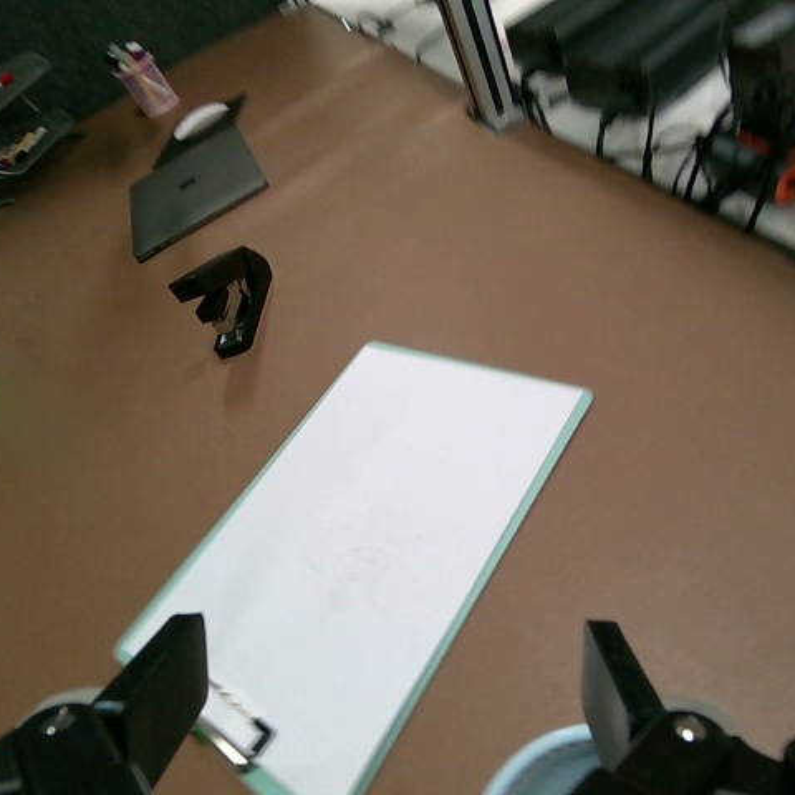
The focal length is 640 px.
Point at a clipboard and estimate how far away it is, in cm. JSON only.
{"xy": [337, 580], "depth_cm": 41.1}
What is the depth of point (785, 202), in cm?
50.1
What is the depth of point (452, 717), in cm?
32.9
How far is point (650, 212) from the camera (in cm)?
55.0
